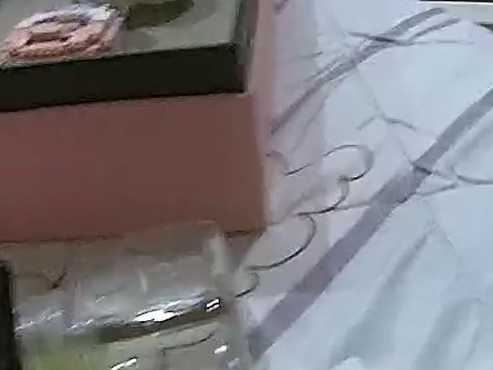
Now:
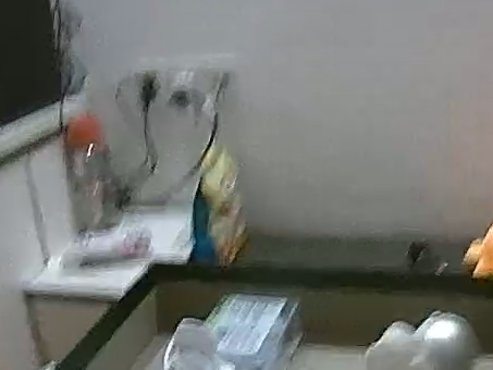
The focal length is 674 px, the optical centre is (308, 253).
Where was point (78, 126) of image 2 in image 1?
out of view
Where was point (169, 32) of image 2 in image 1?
out of view
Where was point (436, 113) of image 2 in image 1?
out of view
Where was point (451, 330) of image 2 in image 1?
out of view
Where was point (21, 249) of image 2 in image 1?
out of view
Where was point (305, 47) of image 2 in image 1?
out of view
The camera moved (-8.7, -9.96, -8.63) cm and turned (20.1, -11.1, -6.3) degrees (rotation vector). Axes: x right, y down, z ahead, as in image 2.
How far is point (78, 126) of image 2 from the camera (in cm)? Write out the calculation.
Same point in image 1: out of view, so can't triangulate
Estimated depth ≈ 137.6 cm
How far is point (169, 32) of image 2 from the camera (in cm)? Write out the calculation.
Same point in image 1: out of view, so can't triangulate
Estimated depth ≈ 138.8 cm
